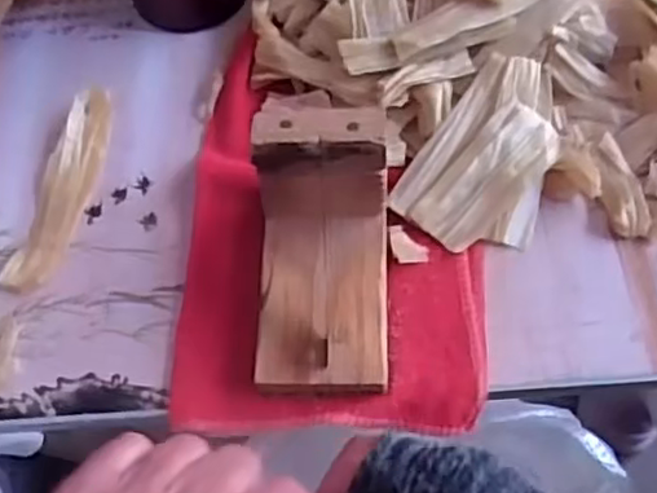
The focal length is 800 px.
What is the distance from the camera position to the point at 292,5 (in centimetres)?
45.7

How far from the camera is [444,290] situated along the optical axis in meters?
0.395

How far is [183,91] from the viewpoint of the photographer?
1.539 ft

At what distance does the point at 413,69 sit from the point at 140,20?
182 mm

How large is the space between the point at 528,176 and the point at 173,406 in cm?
20.8

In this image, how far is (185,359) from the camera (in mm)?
388

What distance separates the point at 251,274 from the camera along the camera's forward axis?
39.2 centimetres

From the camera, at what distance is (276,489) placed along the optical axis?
0.269m

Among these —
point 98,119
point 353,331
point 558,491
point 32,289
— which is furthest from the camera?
point 558,491

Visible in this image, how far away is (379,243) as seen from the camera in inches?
15.55

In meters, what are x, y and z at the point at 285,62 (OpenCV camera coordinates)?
(-0.024, -0.103, 0.449)

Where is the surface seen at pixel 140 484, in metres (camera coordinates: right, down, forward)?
(-0.062, 0.079, 0.265)

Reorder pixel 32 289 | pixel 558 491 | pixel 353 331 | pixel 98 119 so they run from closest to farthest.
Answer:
pixel 353 331
pixel 32 289
pixel 98 119
pixel 558 491

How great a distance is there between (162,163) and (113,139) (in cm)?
3.3

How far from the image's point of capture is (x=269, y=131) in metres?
0.350

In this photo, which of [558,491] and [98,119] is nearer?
[98,119]

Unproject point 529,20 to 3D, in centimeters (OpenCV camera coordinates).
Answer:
(10.7, -12.1, 42.9)

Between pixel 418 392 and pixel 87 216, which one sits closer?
pixel 418 392

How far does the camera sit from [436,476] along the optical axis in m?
0.260

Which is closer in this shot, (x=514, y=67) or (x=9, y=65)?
(x=514, y=67)

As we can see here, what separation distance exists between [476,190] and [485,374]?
0.093 metres

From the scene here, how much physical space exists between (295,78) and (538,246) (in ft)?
0.528

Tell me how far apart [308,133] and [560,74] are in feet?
0.518
